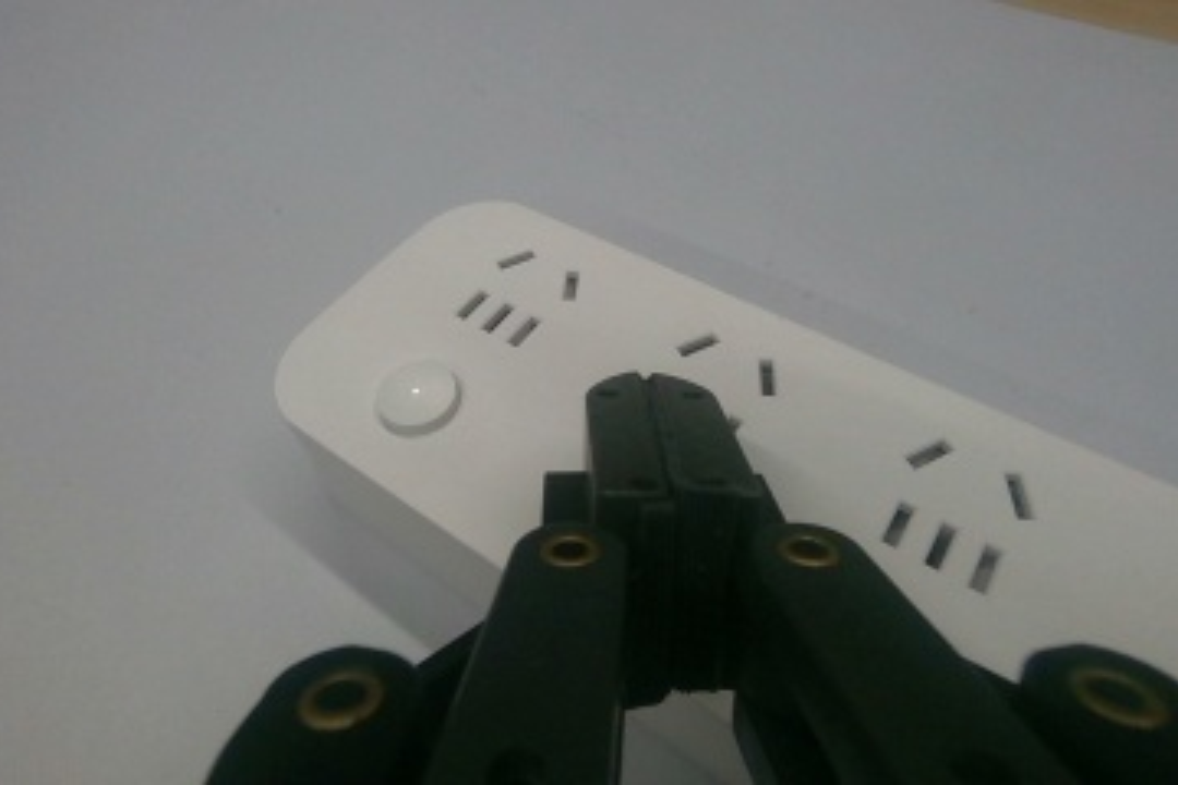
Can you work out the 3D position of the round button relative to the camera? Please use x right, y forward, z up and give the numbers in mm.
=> -26, 126, 0
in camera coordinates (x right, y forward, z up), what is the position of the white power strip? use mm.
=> 71, 104, -23
